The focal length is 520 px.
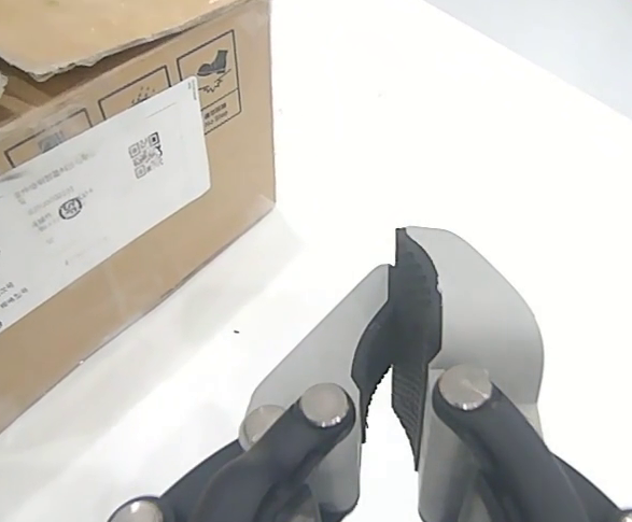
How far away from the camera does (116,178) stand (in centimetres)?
24.8

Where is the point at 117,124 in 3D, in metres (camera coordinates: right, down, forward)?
(-0.082, -0.055, 0.230)

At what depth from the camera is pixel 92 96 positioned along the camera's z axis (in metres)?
0.212

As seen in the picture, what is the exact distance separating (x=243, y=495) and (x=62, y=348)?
0.823 ft

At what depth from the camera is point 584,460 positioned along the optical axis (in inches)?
11.55

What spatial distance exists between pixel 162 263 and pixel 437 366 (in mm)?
245

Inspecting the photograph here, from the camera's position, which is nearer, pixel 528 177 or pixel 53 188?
pixel 53 188

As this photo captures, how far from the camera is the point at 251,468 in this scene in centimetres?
7.8

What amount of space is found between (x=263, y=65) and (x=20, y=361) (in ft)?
0.617

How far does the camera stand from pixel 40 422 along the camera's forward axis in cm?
29.9

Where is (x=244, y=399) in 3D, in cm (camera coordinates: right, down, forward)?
(-4.2, 8.2, 31.0)

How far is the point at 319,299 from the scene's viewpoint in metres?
0.346

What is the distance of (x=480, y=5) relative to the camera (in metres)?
1.688

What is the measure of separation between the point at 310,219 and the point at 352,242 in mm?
35

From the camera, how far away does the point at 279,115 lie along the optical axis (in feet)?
1.418

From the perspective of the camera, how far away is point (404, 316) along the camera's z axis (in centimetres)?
11.4

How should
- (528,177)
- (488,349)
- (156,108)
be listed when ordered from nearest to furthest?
(488,349) → (156,108) → (528,177)

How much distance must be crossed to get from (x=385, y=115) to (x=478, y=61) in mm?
131

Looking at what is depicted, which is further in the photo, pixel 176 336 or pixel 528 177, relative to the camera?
pixel 528 177

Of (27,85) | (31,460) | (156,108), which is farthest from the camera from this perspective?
(31,460)

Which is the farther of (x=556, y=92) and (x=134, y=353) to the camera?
(x=556, y=92)

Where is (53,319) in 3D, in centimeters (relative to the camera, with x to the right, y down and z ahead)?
(-12.7, 2.9, 27.2)

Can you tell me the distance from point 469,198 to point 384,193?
68 mm
